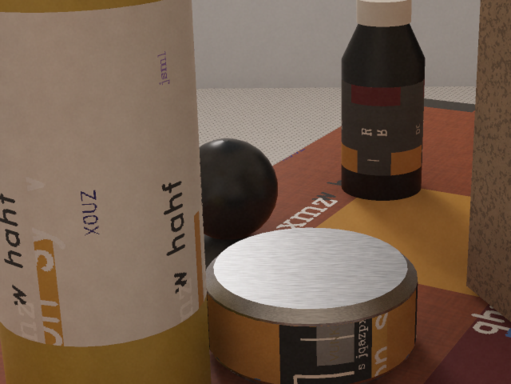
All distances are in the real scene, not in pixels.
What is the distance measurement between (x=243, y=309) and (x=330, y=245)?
0.203ft

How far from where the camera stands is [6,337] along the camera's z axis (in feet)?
1.118

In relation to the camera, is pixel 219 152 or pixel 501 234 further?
pixel 219 152

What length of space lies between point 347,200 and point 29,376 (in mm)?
261

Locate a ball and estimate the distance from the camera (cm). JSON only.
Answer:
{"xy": [235, 188], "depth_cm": 47.8}

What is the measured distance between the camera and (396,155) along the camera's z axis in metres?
0.545

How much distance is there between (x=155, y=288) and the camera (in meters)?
0.326

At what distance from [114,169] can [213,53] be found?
3763 mm

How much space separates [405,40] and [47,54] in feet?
0.926

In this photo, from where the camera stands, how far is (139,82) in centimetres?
30.1

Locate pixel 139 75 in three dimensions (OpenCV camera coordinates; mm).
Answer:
(-36, -36, 301)

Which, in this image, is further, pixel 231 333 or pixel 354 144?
pixel 354 144

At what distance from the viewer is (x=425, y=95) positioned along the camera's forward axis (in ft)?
12.704

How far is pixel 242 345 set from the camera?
1.206 ft

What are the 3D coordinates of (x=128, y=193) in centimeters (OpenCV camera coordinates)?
(-4.0, 0.0, 31.0)

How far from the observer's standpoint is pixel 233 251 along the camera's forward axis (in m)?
0.406

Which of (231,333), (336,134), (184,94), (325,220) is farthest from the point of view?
(336,134)

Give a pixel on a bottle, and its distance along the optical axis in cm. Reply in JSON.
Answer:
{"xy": [382, 104], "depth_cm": 53.4}

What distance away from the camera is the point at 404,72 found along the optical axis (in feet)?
1.738
